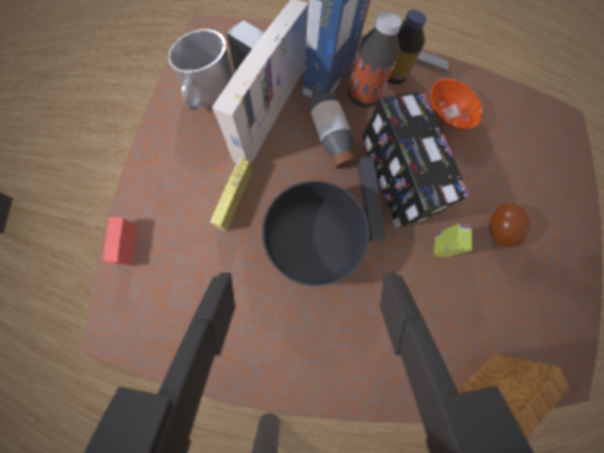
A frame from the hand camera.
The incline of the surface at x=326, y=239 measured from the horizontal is 0 degrees.
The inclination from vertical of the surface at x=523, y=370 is 0 degrees.
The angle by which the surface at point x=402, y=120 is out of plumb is 90 degrees.
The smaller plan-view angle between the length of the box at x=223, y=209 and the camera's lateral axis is 70 degrees.
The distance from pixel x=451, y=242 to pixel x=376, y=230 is 100 millimeters.
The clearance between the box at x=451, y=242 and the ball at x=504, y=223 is 63 millimeters.
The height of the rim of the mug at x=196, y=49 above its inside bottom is 90 millimeters.
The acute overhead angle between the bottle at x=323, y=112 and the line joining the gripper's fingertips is 73 degrees.
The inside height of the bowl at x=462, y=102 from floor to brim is 38 millimeters.
